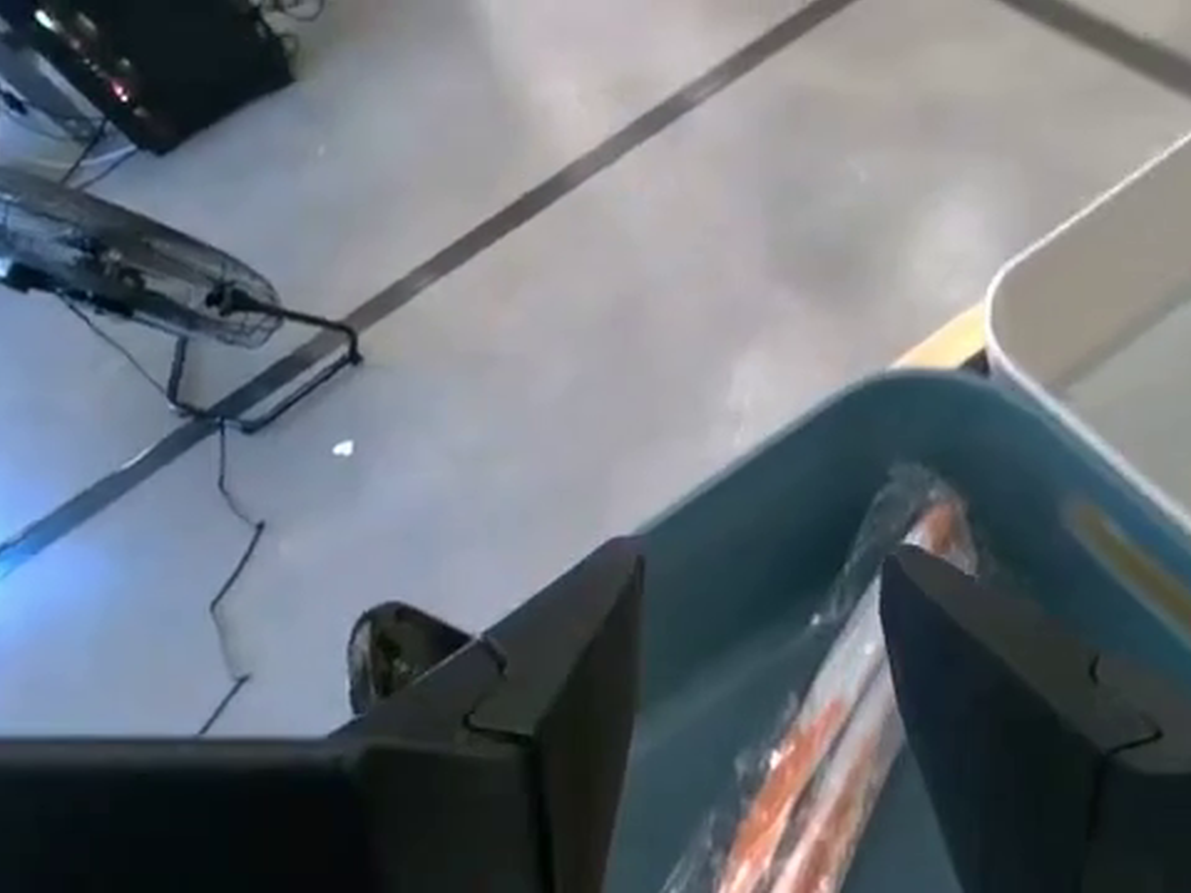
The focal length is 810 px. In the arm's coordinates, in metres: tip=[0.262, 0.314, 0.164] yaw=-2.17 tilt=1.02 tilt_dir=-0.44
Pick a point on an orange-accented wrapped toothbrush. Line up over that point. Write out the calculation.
Orange-accented wrapped toothbrush: at (849, 670)
Where the gripper would land: (846, 803)
Gap right in the picture ≈ 0.005 m
Gap up in the picture ≈ 0.029 m
Picture right, in the arm's axes = (cos(yaw), sin(yaw)) = (cos(-2.17), sin(-2.17)) = (-0.564, -0.826)
Picture up, in the arm's axes = (-sin(yaw), cos(yaw)) = (0.826, -0.564)
Move = gap right × picture right + gap up × picture up = 0.005 × (-0.564, -0.826) + 0.029 × (0.826, -0.564) = (0.021, -0.020) m
Target = tip + move = (0.262, 0.314) + (0.021, -0.020) = (0.283, 0.294) m
Length of the move = √(0.021² + (-0.020)²) = 0.029 m
Lined up already (within 0.02 m)? 0.029 ≥ 0.02, so no
